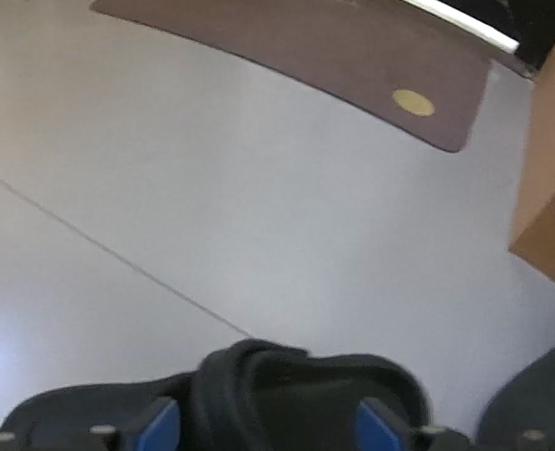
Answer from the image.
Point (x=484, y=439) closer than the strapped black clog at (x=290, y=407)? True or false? False.
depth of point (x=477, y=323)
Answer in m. Roughly 0.355 meters.
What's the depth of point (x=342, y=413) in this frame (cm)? Roughly 23.5 centimeters.
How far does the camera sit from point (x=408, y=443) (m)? Roughly 0.097 meters.
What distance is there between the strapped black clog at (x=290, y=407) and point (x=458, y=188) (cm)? Roughly 32.5 centimeters.
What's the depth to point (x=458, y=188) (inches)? Roughly 17.9 inches.
